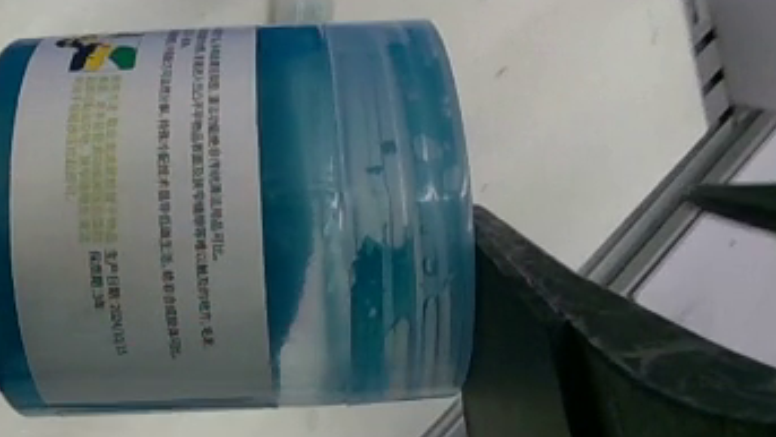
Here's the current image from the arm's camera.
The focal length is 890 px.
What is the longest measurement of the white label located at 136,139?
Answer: I'd say 6cm.
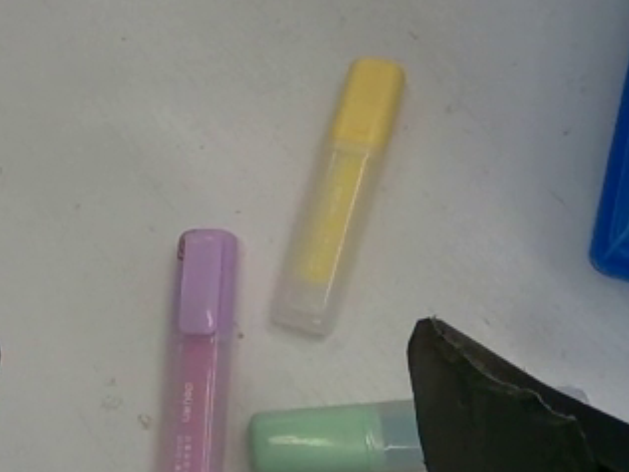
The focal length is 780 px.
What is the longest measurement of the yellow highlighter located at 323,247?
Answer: I'd say 12cm.
